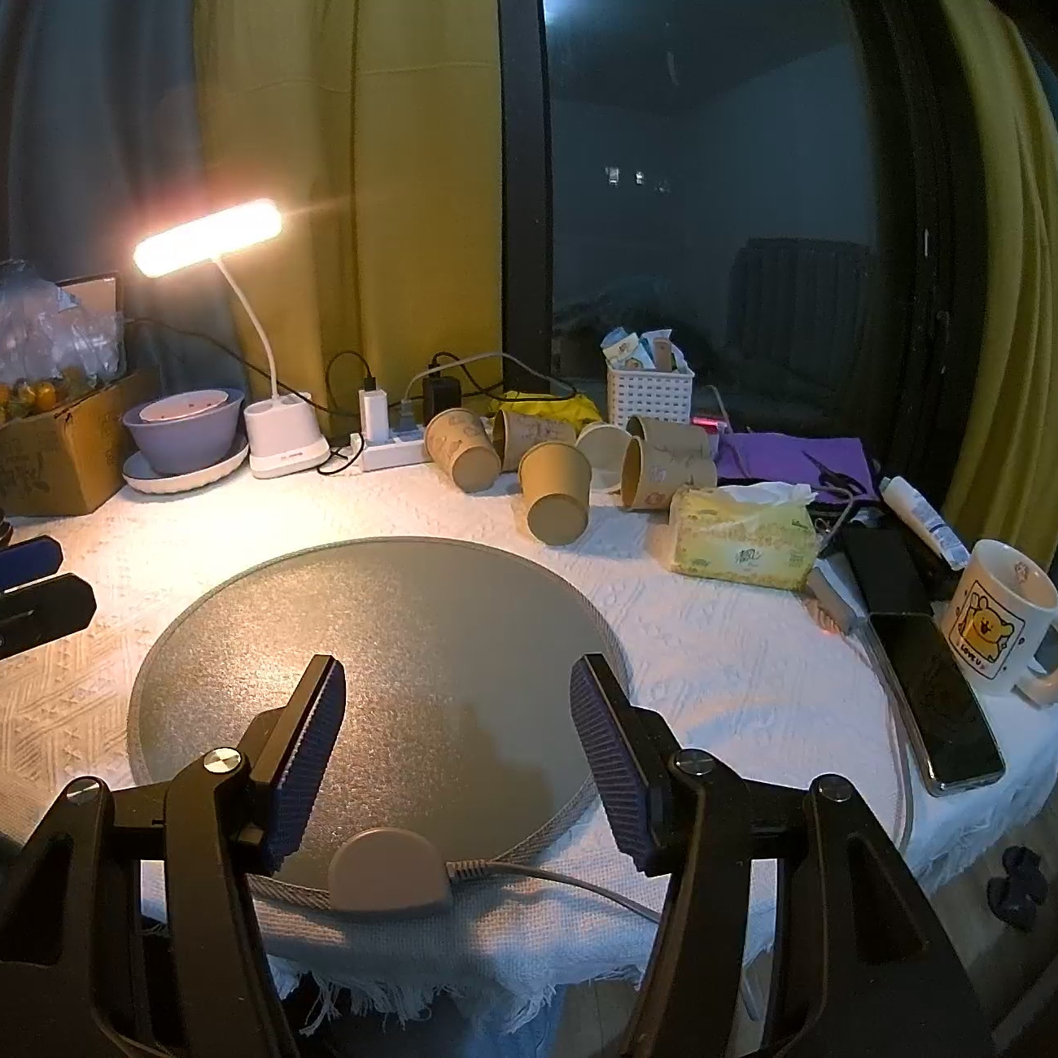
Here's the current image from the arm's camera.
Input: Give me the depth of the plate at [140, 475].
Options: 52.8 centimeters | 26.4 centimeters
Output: 52.8 centimeters
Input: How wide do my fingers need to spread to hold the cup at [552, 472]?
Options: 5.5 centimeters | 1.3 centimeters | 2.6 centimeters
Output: 5.5 centimeters
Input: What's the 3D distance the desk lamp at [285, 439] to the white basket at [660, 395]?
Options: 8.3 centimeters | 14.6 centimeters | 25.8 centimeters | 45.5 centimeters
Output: 45.5 centimeters
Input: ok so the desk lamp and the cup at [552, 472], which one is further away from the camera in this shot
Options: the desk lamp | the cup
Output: the desk lamp
